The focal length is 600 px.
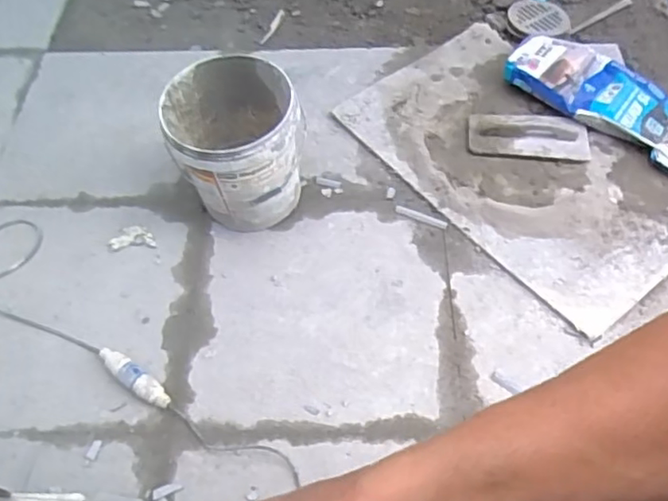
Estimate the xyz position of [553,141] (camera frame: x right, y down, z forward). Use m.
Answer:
(0.566, -0.282, 1.543)

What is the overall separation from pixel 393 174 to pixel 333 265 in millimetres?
304

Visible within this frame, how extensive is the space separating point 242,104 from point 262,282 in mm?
425

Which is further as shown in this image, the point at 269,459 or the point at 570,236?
the point at 570,236

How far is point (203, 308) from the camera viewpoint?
1333mm

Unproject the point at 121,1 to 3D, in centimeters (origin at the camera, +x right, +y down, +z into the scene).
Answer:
(-66.8, -78.3, 187.7)

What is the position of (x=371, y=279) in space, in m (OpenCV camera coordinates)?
(0.087, 0.067, 1.381)

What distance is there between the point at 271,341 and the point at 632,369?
1071 mm

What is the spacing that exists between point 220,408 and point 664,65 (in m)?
1.597

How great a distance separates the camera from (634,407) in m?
0.254

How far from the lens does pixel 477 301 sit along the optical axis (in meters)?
1.342

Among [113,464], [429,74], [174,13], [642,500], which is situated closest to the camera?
[642,500]

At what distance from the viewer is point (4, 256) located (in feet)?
4.490

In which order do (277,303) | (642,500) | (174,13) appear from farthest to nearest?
(174,13)
(277,303)
(642,500)

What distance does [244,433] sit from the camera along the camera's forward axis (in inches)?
46.54

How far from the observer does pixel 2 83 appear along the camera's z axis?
1669 millimetres

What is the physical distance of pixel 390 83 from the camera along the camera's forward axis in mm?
1681

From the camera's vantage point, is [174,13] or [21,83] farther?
[174,13]

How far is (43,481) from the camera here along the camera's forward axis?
110.3cm

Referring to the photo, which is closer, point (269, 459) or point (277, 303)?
point (269, 459)

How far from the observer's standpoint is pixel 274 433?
1.182 metres

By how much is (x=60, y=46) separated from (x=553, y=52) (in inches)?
55.82

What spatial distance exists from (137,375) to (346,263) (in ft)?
1.693
